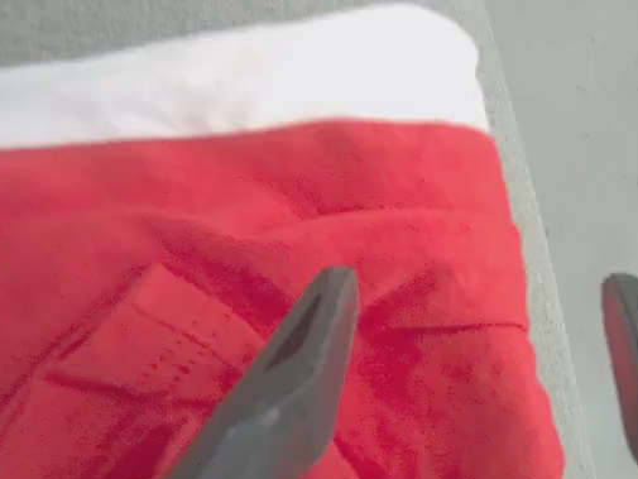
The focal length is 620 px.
Check which of the surface at [577, 120] and the surface at [30, 305] is farther from the camera. The surface at [577, 120]
Which of these two is further from the camera: the surface at [1, 37], the surface at [618, 58]? The surface at [618, 58]
Which object has the greater depth, the surface at [182, 28] or the surface at [634, 118]? The surface at [634, 118]
Depth reading at the surface at [82, 29]? 19.7 cm
how far apart the surface at [618, 58] and the surface at [30, 305] 107.1 cm
